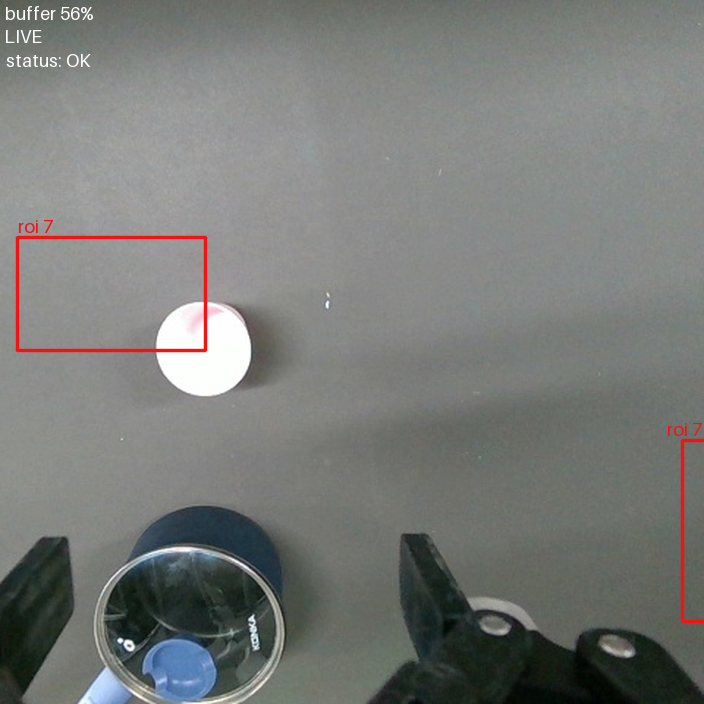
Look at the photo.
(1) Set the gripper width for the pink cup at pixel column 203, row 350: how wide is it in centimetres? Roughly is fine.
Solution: 8 cm.
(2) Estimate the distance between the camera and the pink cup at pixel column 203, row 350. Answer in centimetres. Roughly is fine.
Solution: 47 cm.
